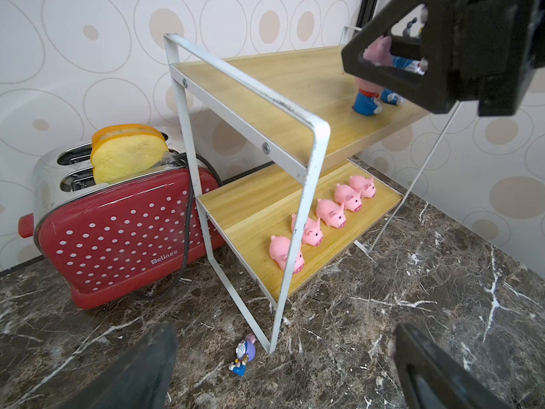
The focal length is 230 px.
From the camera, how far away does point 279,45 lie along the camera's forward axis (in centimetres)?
55.3

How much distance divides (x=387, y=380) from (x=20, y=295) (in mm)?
616

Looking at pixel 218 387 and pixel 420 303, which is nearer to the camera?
pixel 218 387

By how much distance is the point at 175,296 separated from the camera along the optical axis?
42.0 cm

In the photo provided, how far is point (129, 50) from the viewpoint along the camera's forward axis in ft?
1.294

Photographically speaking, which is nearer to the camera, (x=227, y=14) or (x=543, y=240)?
(x=227, y=14)

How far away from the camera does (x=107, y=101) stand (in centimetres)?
41.7

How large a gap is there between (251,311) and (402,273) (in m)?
0.325

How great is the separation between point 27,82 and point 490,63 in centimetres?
52.5

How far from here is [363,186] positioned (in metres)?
0.369

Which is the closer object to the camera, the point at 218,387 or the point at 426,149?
the point at 218,387

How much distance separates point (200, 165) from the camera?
37.4cm

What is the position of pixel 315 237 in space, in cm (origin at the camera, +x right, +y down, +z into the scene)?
(5.7, 4.0, 29.7)

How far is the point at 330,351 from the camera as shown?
1.214 ft

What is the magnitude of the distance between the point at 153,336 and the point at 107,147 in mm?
322

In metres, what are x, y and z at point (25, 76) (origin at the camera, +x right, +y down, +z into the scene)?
(-0.350, -0.171, 0.343)

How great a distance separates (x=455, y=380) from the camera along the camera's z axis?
0.061 m

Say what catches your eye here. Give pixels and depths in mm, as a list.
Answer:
- bench (455,283): 465 mm
